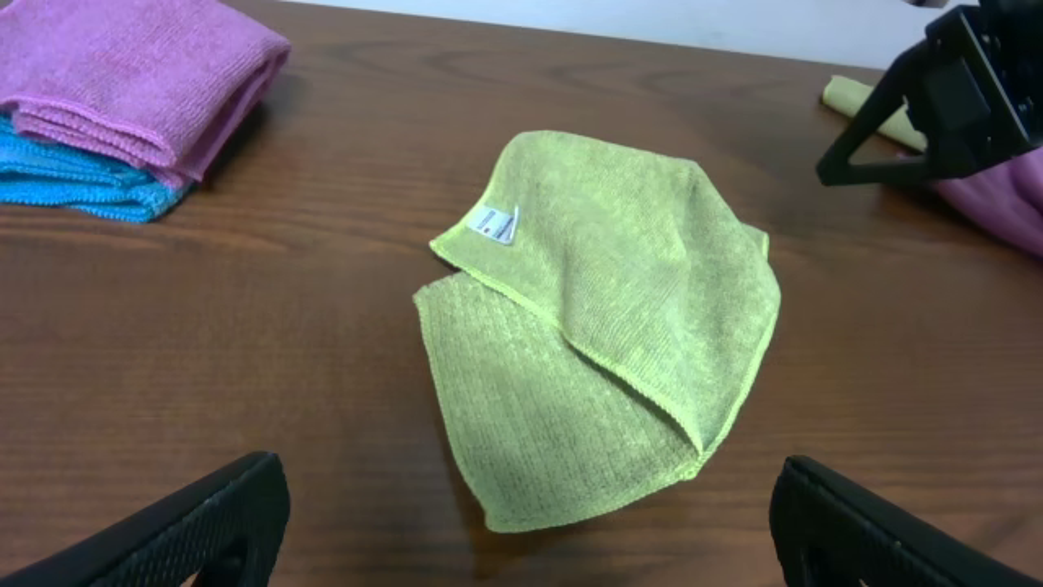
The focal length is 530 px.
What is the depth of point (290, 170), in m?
0.344
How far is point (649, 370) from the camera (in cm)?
25.9
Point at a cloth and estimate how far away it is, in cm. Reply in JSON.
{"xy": [598, 325], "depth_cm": 27.3}
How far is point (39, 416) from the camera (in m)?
0.213
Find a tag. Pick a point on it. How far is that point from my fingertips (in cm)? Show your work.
Where the fingertips would meet: at (520, 481), depth ≈ 9.5 cm
Tag: at (491, 222), depth ≈ 33.0 cm
Forward = object depth - fingertip depth = 33.0 - 9.5 = 23.5 cm
Right of the fingertips ≈ -2.0 cm
Down from the fingertips ≈ -7.8 cm
Total distance = sqrt(forward^2 + right^2 + down^2) = sqrt(23.5^2 + (-2.0)^2 + (-7.8)^2) = 24.8 cm
